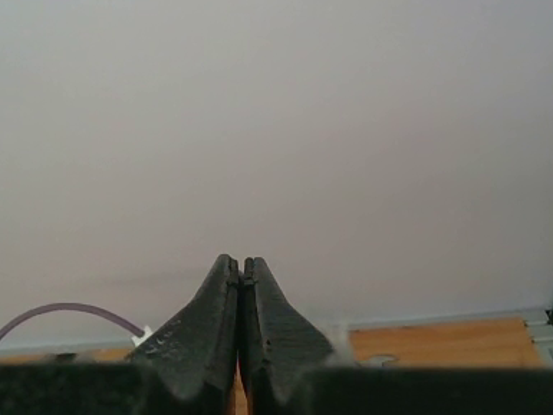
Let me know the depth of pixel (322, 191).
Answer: 28.5 inches.
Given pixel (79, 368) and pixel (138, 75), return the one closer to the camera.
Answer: Pixel (79, 368).
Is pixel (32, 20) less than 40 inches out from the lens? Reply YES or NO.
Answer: YES.
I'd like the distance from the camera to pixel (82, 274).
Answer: 32.1 inches.
